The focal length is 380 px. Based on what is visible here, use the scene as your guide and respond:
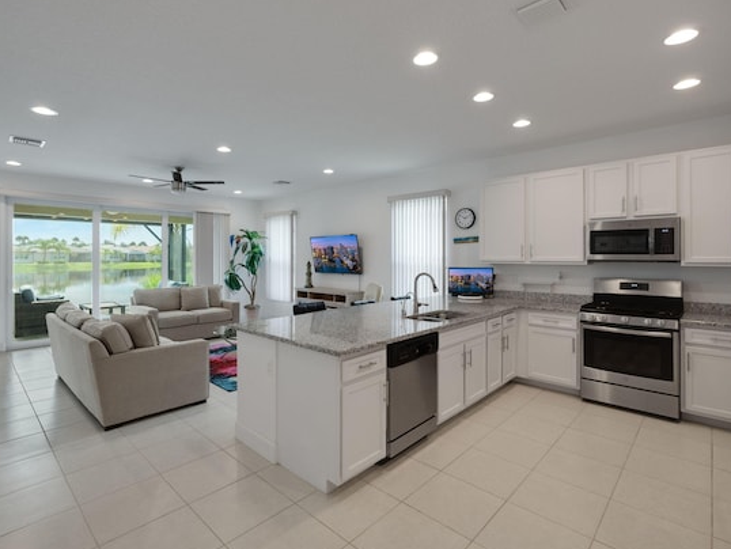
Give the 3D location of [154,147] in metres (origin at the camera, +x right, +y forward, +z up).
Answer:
(-2.46, 4.33, 1.48)

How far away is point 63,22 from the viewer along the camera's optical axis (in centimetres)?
198

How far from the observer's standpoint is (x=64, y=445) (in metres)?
2.97

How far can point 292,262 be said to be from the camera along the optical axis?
805 cm

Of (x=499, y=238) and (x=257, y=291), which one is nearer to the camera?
(x=499, y=238)

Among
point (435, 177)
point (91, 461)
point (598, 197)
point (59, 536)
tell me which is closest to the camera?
point (59, 536)

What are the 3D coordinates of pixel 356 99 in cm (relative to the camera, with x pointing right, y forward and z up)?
(-8, 308, 144)

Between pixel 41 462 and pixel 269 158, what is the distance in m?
3.75

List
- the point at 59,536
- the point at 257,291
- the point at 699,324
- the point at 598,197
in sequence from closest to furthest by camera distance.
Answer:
the point at 59,536
the point at 699,324
the point at 598,197
the point at 257,291

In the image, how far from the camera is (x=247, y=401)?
298 cm

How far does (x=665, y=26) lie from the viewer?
211 centimetres

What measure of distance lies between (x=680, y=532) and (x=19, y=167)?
7970mm

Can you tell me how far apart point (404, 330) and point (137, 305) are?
17.9 feet

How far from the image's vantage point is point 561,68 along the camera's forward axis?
2586 mm

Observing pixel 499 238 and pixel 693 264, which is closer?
pixel 693 264

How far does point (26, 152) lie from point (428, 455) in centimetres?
567

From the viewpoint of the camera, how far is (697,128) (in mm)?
3654

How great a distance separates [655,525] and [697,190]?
109 inches

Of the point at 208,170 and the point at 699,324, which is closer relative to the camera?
the point at 699,324

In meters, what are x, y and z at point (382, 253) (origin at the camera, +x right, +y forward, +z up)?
(0.27, 6.34, 0.36)

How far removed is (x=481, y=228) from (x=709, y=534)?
3.25 m

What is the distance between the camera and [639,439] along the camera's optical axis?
316 cm

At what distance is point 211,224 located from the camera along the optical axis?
7.93m
